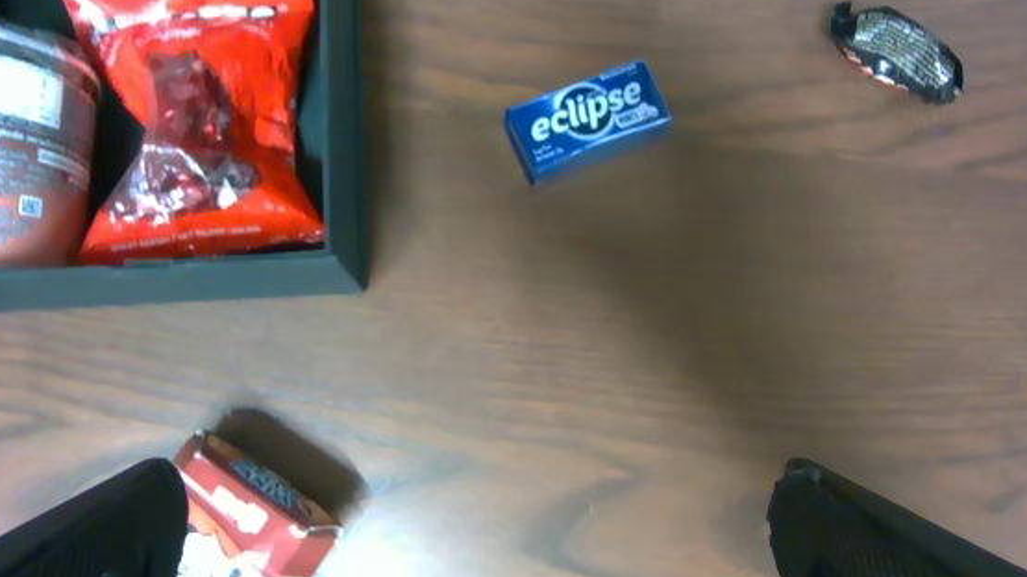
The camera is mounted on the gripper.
Which half of the photo would you search to find the part of the red snack bag at x=191, y=28, left or right? Answer: Left
If an object at the centre and the red snack bag at x=191, y=28 were listed from left to right, would the red snack bag at x=191, y=28 be listed after or before the centre object? Answer: Before
Would the test x > width / 2 evaluate to true for the small dark candy at x=898, y=52? Answer: Yes
